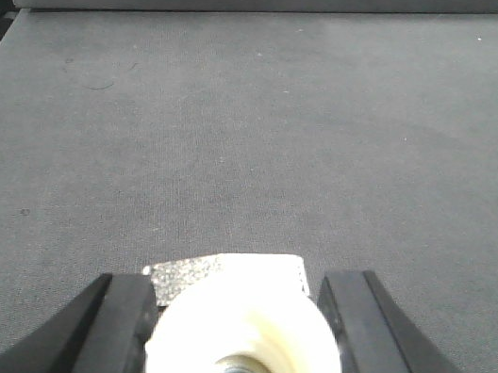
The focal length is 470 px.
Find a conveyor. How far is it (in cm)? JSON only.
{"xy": [240, 134], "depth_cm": 58.3}
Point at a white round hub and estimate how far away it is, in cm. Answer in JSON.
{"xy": [240, 351], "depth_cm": 10.7}
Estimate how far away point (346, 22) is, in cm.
85.7
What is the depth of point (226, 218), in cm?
46.8
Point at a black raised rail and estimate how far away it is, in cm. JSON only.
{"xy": [260, 1], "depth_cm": 86.3}
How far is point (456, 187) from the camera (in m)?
0.52
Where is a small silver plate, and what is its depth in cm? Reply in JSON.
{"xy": [174, 276], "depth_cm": 14.8}
